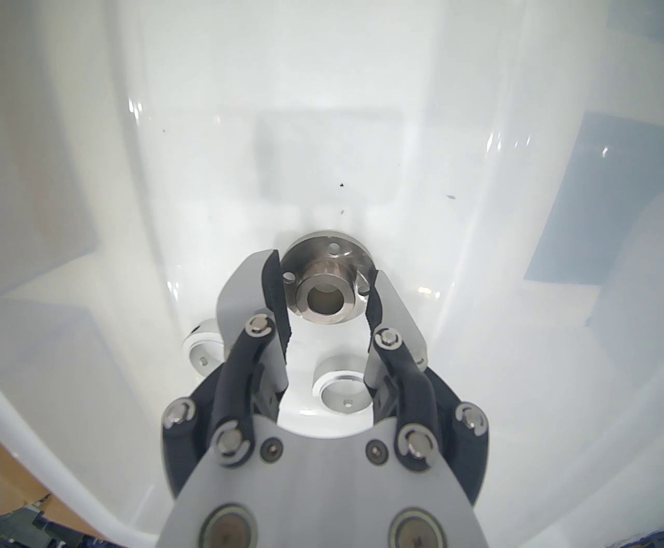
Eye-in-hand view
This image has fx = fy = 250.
| depth order the surface at [80, 407] vs the white tray at [520, 259] - farther | the surface at [80, 407] |
| the flanged bushing at [323, 300] distance to camera | 128mm |
| nearest pick (the surface at [470, 159], the surface at [368, 14]) | the surface at [368, 14] |
| the flanged bushing at [323, 300] distance from the white tray at [520, 259] | 109mm |
